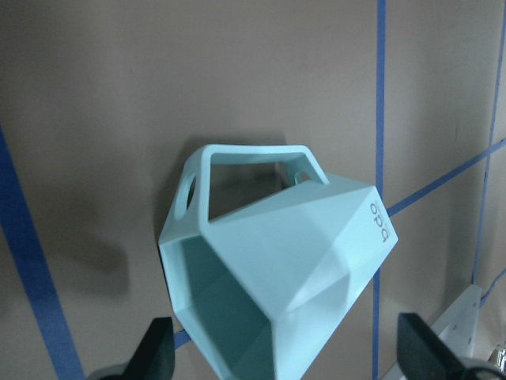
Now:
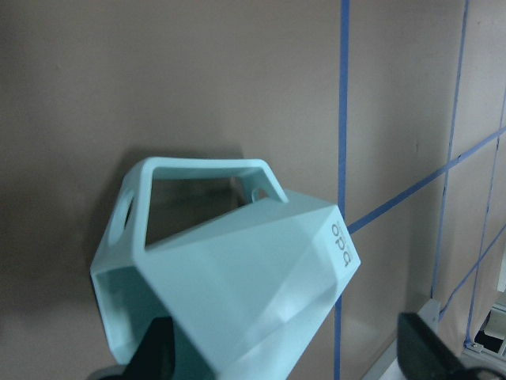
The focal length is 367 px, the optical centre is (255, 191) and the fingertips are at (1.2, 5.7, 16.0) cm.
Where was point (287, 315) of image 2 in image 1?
[330, 281]
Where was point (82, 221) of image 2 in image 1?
[151, 200]
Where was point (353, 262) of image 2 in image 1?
[391, 238]
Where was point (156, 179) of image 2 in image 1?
[213, 163]
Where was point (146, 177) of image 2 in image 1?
[206, 162]
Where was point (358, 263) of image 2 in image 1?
[396, 239]
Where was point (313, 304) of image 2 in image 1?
[352, 273]
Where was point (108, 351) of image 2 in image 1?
[173, 313]
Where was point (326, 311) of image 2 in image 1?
[364, 282]
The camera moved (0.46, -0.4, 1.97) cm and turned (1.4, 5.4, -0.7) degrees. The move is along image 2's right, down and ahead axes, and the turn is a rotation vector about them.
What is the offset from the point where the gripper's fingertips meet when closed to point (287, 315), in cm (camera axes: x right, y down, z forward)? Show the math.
Match in image 1: (330, 281)
Lens distortion: small
Without the rotation = (330, 281) rotated by (-1.4, -5.4, 0.7) degrees = (294, 290)
Parallax in y = 290 − 315 = -25 px
Pixels from centre = 290 − 191 = 99 px
Depth = (focal length × move down − pixels from centre × move ahead) / parallax = (367 × (-0.4) − 99 × 1.97) / (-25) = (-146.8 − 195.03) / (-25) = -341.83 / (-25) = 13.7 cm
Right of the camera = (x − centre x) × depth / focal length = (287 − 255) × 13.7 / 367 = 1.2 cm
Down from the camera = (y − centre y) × depth / focal length = (315 − 191) × 13.7 / 367 = 4.6 cm
From the fingertips = (right, down, depth) − fingertips = (1.2, 4.6, 13.7) − (1.2, 5.7, 16.0) = (0.0, -1.1, -2.3) cm
Between the fingers? maybe
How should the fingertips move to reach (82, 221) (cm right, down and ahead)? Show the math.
Match in image 1: (151, 200)
Lens distortion: small
Without the rotation = (151, 200) rotated by (-1.4, -5.4, 0.7) degrees = (112, 208)
Parallax in x = 112 − 82 = 30 px
Pixels from centre = 112 − 255 = -143 px
Depth = (focal length × move right − pixels from centre × move ahead) / parallax = (367 × 0.46 − (-143) × 1.97) / 30 = (168.82 − (-281.71)) / 30 = 450.53 / 30 = 15.0 cm
Right of the camera = (x − centre x) × depth / focal length = (82 − 255) × 15.0 / 367 = -7.1 cm
Down from the camera = (y − centre y) × depth / focal length = (221 − 191) × 15.0 / 367 = 1.2 cm
From the fingertips = (right, down, depth) − fingertips = (-7.1, 1.2, 15.0) − (1.2, 5.7, 16.0) = (-8.3, -4.5, -1.0) cm
Between the fingers? no
